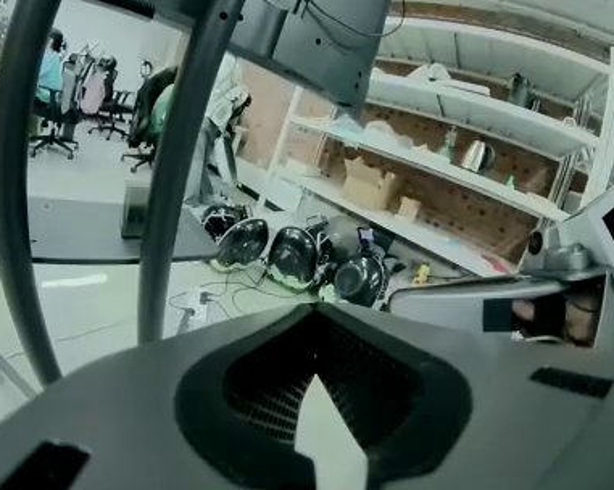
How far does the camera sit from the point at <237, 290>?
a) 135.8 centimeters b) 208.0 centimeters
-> a) 135.8 centimeters
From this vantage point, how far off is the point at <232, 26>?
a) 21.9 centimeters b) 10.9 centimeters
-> a) 21.9 centimeters
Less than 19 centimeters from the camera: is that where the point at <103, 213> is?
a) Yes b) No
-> b) No
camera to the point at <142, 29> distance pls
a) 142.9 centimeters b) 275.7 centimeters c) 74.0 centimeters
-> b) 275.7 centimeters
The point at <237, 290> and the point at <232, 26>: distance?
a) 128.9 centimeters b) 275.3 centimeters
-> a) 128.9 centimeters
